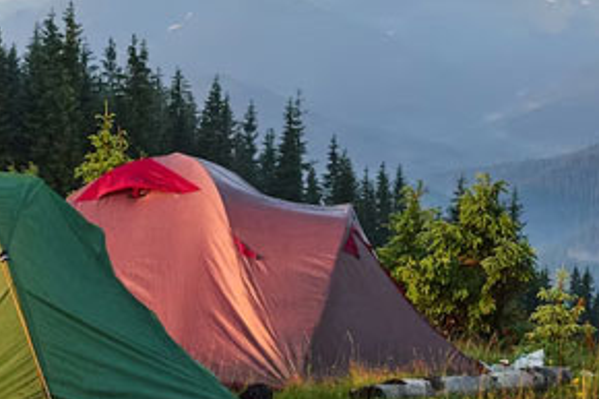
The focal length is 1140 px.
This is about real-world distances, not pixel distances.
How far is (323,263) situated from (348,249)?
0.67 metres

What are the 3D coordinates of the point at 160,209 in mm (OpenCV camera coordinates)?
(-2083, 155, 16933)

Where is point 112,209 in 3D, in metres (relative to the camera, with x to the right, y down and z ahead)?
(-2.86, 0.16, 17.31)

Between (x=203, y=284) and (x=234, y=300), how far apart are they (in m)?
0.52

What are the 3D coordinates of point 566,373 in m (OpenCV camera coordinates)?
(3.38, 2.19, 14.86)

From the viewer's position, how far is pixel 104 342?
35.0 feet

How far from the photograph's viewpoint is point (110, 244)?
1691 centimetres

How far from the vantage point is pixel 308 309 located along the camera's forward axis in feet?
52.8

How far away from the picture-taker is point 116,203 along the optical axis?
1737 cm

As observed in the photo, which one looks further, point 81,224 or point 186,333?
point 186,333

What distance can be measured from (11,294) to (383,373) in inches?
257

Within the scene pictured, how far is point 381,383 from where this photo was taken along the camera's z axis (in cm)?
1347

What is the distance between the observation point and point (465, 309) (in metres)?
23.1

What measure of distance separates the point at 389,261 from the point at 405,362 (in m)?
11.2

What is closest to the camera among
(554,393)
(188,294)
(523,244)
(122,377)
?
(122,377)

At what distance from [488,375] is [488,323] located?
909 cm

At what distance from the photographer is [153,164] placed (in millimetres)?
17195

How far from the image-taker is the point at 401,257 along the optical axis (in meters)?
27.3

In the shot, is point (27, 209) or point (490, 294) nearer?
point (27, 209)

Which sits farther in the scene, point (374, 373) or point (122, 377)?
point (374, 373)

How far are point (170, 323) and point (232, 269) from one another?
115cm

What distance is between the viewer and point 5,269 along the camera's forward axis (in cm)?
1027

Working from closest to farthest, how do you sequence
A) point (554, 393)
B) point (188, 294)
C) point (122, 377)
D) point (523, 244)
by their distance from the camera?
point (122, 377) → point (554, 393) → point (188, 294) → point (523, 244)
